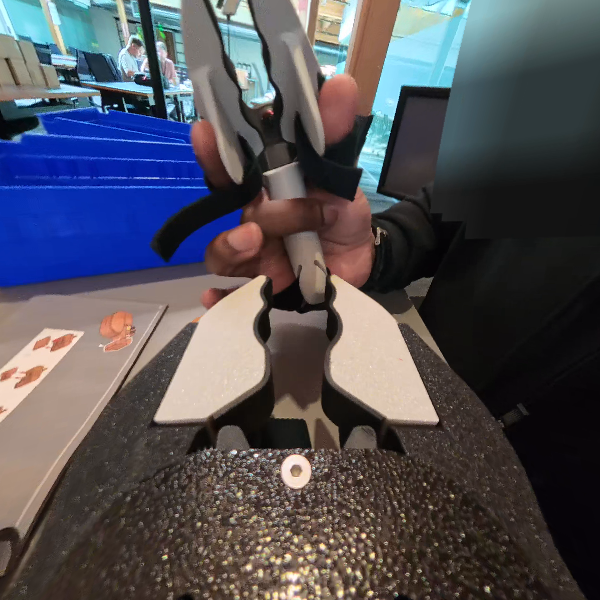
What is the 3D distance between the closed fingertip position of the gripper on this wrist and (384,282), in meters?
0.175

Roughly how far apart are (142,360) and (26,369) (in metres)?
0.080

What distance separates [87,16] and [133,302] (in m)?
6.862

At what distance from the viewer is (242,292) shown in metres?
0.110

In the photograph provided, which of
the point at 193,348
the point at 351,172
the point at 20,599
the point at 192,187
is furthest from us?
the point at 192,187

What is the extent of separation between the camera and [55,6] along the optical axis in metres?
3.956

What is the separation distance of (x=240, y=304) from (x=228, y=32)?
20.796 feet

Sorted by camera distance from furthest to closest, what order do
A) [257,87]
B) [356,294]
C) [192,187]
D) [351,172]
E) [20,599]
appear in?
[257,87] → [192,187] → [351,172] → [356,294] → [20,599]

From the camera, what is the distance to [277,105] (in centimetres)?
15.1

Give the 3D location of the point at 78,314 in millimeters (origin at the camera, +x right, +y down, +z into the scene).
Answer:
(-215, 14, 245)

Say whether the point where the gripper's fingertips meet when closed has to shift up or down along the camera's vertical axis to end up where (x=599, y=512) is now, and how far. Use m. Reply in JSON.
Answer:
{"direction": "down", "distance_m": 0.131}

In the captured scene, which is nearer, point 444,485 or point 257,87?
point 444,485

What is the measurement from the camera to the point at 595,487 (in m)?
0.144

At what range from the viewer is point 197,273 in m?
0.324

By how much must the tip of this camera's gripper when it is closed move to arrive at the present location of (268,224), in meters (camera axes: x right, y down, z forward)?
(-0.018, -0.035, 0.010)

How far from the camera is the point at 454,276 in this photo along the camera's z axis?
0.270m

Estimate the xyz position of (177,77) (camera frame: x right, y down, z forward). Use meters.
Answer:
(-2.092, -3.777, 4.282)

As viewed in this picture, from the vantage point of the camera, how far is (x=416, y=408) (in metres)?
0.064

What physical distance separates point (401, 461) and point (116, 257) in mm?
340

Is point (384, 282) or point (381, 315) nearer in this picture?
point (381, 315)

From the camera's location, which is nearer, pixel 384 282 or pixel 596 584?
pixel 596 584

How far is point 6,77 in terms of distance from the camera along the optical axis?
1779 mm

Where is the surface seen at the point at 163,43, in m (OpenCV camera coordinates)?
(-2.360, -4.441, 4.366)

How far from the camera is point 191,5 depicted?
0.100 m

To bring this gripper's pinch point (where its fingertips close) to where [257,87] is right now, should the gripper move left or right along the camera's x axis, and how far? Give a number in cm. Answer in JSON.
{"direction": "left", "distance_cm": 79.9}

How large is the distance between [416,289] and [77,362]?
0.389m

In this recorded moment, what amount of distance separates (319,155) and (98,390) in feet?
0.744
